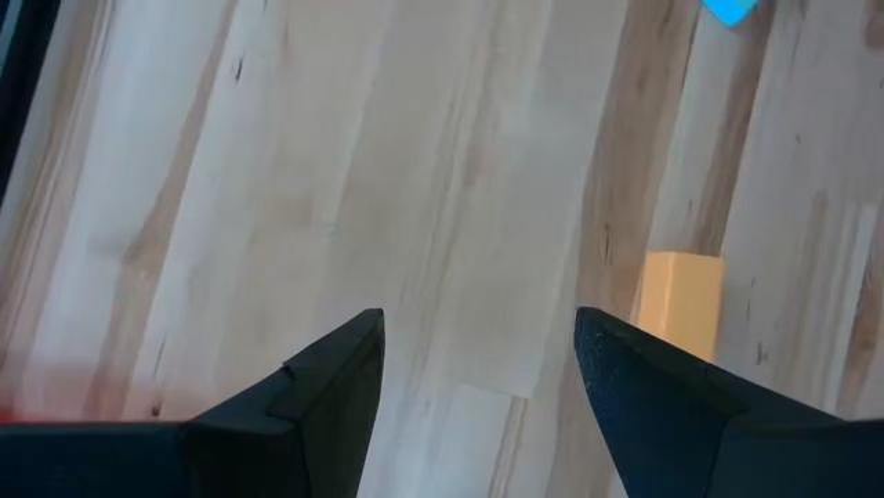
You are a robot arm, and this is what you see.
Align with the orange block: left or right?
A. left
B. right
B

Along the direction of approach, how far does the orange block lie ahead of the tips?
A. 47 mm
B. 113 mm
C. 73 mm
B

